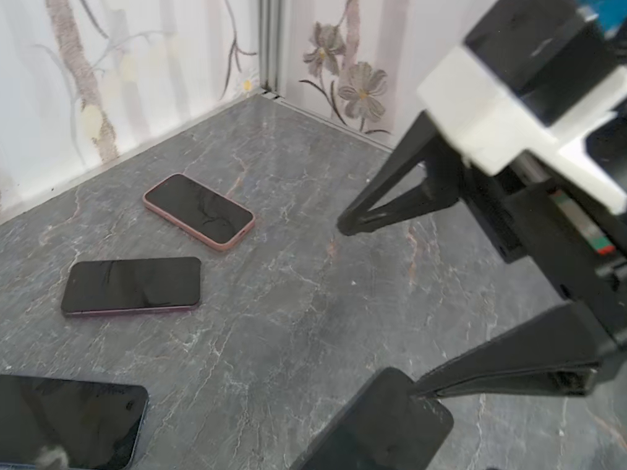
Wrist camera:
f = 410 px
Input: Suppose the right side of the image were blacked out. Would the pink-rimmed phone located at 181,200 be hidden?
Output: No.
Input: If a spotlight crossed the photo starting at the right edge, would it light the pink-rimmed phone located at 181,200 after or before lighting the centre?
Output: After.
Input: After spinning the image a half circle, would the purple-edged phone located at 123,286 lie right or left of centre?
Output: Right.
